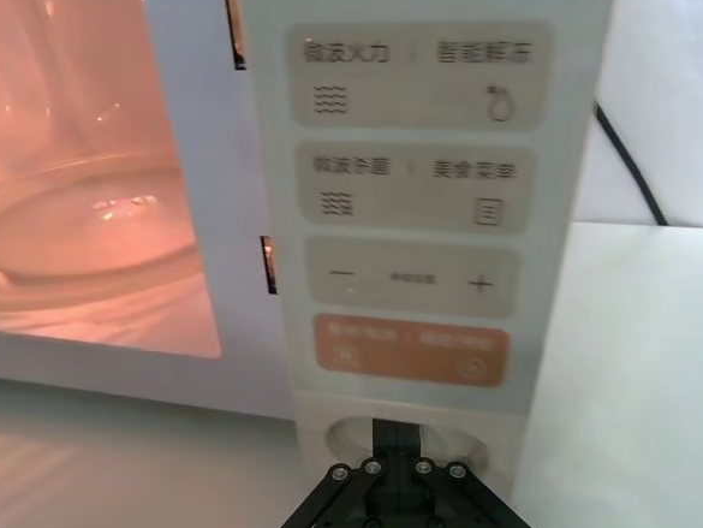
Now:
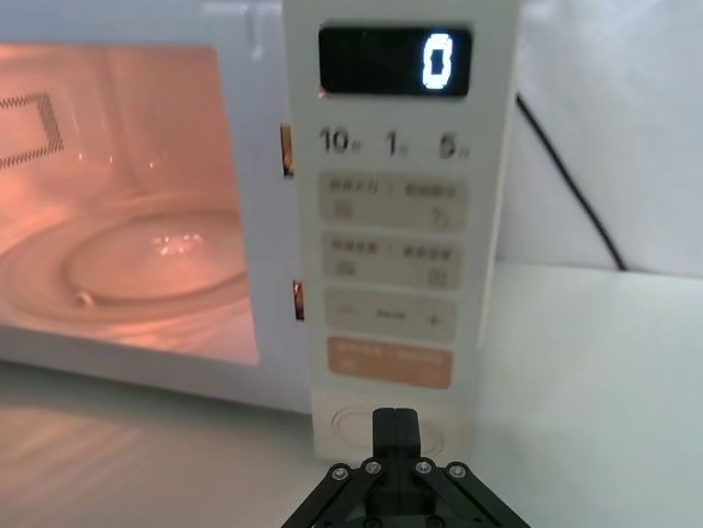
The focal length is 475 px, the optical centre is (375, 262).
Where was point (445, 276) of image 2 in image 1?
[502, 208]
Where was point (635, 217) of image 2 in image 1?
[679, 159]
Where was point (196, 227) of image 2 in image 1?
[151, 188]
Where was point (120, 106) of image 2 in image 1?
[53, 45]
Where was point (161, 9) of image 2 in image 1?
out of view
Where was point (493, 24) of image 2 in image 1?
out of view
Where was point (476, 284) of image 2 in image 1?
[555, 220]
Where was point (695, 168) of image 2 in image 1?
out of view
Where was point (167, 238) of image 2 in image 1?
[113, 201]
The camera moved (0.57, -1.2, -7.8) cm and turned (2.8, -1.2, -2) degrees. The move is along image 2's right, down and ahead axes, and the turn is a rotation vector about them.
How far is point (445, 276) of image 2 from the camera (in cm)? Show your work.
Match in image 1: (502, 208)
Lens distortion: small
With the camera's turn undone = (502, 208) rotated by (-2.8, 1.2, 2) degrees = (514, 236)
Disparity in x = 514 - 445 = 69 px
Pixels from centre = 514 - 375 = 139 px
Depth = (focal length * move right - pixels from centre * move ahead) / disparity = (475 * 0.57 - 139 * (-7.8)) / 69 = (270.75 - (-1084.2)) / 69 = 1354.95 / 69 = 19.6 cm
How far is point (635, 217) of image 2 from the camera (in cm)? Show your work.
Match in image 1: (679, 159)
Lens distortion: small
With the camera's turn undone = (679, 159) rotated by (-2.8, 1.2, 2) degrees = (693, 193)
Disparity in x = 693 - 635 = 58 px
Pixels from centre = 693 - 375 = 318 px
Depth = (focal length * move right - pixels from centre * move ahead) / disparity = (475 * 0.57 - 318 * (-7.8)) / 58 = (270.75 - (-2480.4)) / 58 = 2751.15 / 58 = 47.4 cm
